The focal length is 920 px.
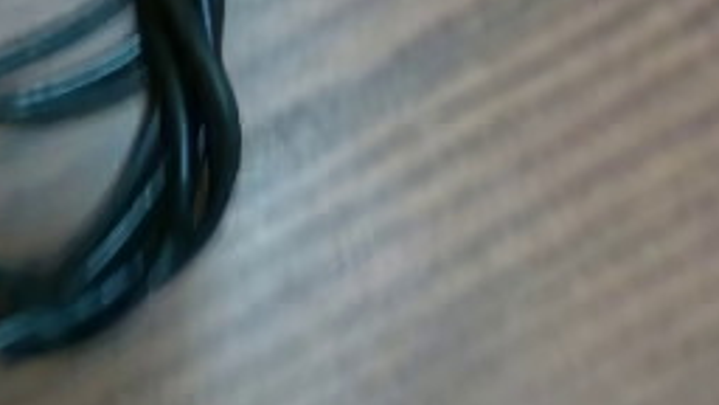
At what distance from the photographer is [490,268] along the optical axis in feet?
0.632

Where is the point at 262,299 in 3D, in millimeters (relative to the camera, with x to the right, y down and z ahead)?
(-20, 19, 180)

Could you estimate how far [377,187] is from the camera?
0.187 m

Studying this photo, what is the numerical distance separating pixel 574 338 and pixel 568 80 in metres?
0.054

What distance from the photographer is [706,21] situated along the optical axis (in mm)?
208

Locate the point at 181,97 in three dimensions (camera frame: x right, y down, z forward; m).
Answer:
(-0.032, -0.019, 0.164)

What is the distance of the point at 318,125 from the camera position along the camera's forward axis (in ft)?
0.606

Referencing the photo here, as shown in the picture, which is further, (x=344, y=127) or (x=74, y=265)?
(x=344, y=127)

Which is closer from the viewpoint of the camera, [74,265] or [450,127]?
[74,265]

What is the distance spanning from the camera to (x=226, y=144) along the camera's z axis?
0.538ft

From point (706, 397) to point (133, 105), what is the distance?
5.34 inches

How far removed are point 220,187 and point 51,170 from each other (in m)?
0.034

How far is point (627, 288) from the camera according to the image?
200 millimetres

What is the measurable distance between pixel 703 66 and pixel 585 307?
0.058 meters

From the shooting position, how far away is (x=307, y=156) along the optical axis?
18.4cm

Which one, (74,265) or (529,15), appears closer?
(74,265)

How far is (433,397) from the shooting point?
0.188m

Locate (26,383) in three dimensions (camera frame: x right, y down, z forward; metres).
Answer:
(-0.064, 0.035, 0.167)

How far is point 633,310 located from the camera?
0.201 metres

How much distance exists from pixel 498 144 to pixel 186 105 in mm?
67
